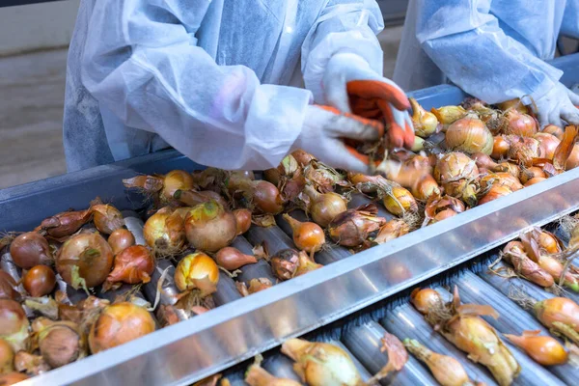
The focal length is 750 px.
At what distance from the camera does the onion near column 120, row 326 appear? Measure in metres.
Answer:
0.878 m.
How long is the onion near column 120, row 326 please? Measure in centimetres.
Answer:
7.8 cm.
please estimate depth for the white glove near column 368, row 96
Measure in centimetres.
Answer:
97.2 cm.
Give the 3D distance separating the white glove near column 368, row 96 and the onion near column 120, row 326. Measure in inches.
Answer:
16.7 in.
